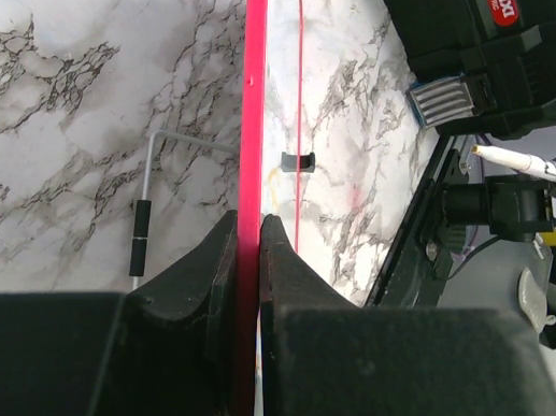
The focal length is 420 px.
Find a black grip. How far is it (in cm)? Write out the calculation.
Location: (138, 257)
Edges: (136, 275), (140, 239)
Size in pixels = sqrt((140 - 136)**2 + (275 - 239)**2) = 36 px
Actual size ~ 2.6 cm
Depth = focal length * actual size / size in pixels = 420 * 2.6 / 36 = 30.3 cm
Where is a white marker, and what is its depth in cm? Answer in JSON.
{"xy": [551, 171], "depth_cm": 21.7}
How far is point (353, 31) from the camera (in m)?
0.514
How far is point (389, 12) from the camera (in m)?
0.578
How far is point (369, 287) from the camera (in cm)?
50.1
